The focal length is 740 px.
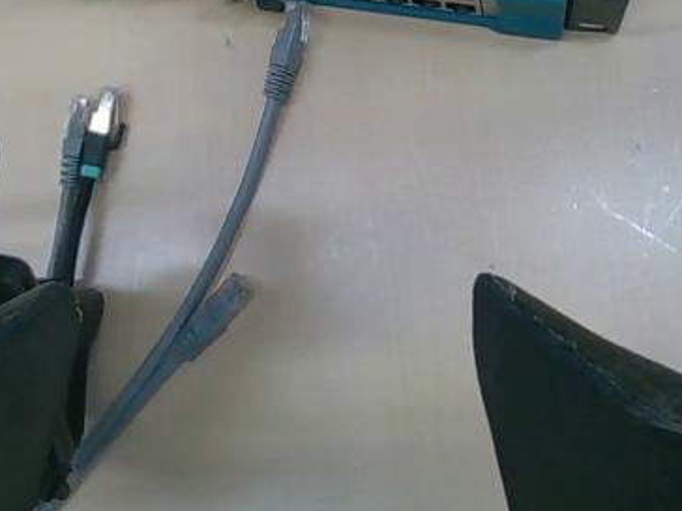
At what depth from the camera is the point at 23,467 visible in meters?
0.121

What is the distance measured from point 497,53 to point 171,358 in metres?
0.192

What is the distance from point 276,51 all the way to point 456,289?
0.126 metres

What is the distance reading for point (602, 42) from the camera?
299 mm

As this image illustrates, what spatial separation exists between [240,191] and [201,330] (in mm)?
63

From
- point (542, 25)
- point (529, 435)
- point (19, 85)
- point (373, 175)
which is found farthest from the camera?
point (19, 85)

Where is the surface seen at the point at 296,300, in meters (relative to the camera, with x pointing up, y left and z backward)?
(-0.019, 0.019, -0.319)

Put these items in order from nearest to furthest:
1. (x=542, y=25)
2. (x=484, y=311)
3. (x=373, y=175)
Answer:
(x=484, y=311), (x=542, y=25), (x=373, y=175)

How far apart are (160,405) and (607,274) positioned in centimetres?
19.6

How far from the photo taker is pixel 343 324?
31.3 cm

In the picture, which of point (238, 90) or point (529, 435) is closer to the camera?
point (529, 435)

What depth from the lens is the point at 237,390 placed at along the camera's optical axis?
0.321 metres

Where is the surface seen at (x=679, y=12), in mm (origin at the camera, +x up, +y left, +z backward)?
(97, -134, -293)

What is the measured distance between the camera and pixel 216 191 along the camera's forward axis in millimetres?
332

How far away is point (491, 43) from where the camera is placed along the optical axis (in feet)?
1.015

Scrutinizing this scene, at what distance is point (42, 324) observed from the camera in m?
0.128

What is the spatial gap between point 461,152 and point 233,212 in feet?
0.335

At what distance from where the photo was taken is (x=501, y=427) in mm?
134

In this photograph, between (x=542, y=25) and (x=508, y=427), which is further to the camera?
(x=542, y=25)

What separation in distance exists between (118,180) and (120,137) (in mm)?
21

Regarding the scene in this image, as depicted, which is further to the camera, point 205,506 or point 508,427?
point 205,506

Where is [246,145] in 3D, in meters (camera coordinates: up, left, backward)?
(0.050, 0.043, -0.331)

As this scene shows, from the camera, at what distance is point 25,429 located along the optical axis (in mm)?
121
